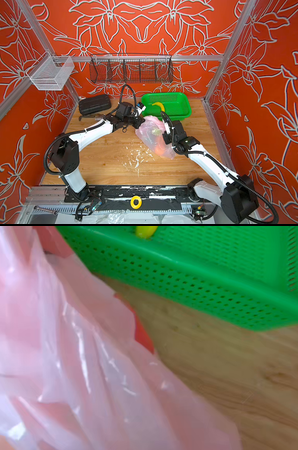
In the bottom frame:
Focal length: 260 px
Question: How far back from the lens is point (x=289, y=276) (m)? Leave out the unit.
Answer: 0.366

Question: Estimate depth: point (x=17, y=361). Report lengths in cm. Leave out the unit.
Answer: 8.2

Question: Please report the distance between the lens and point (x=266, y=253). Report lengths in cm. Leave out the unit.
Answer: 39.1

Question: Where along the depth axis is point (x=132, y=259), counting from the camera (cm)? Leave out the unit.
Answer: 24.3

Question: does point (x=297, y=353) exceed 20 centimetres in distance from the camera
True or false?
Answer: True

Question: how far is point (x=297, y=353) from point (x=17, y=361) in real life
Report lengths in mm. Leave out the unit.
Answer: 338

